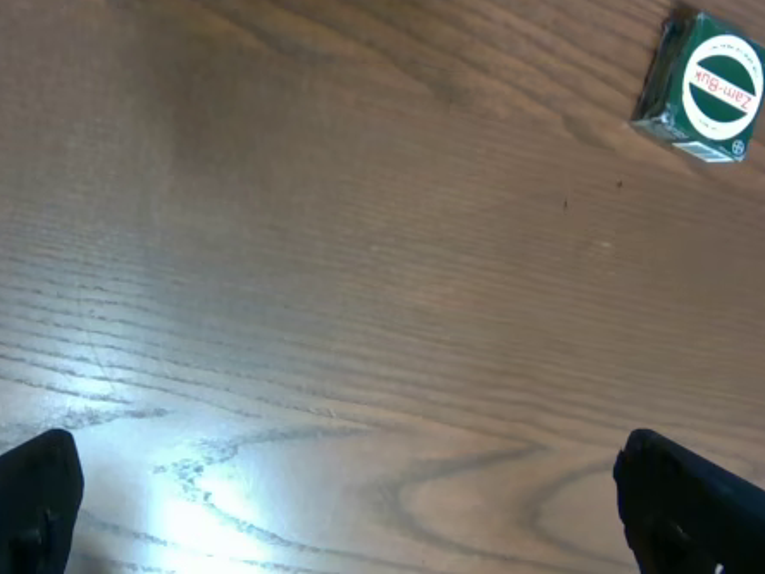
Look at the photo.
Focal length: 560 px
gripper aperture needed for the green box at (712, 71)? Give it in cm. -> Looks like 6.6 centimetres.
How far is the green box at (712, 71) from me, looking through this camera? Give it in cm. -> I'd say 30.6 centimetres.
